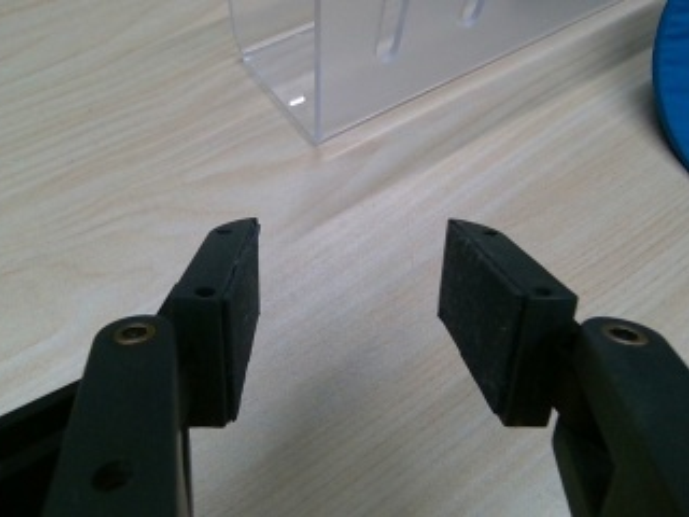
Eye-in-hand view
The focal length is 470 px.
What is the range offset of the surface at (252, 166) behind the surface at (319, 462)? Round it. Reply in plain English. It's 5 cm deeper.
Where along the depth axis is the surface at (683, 104), counting from the camera? Round it. Reply in plain English. The camera is 19 cm from the surface at (683, 104).
Say which is more distant from the camera: the surface at (95, 360) or the surface at (214, 210). Reply in plain English. It would be the surface at (214, 210).
Could you estimate how far the surface at (132, 272) is from the camera? Round it. Reply in plain English. Estimated at 15 cm.
Give me the range from the camera to the surface at (341, 156). Round it. Reply in plain English. Depth: 18 cm.
Measure how far the surface at (319, 462) and the surface at (252, 166) are from each other. Round it. Reply in plain English. It's about 11 cm.
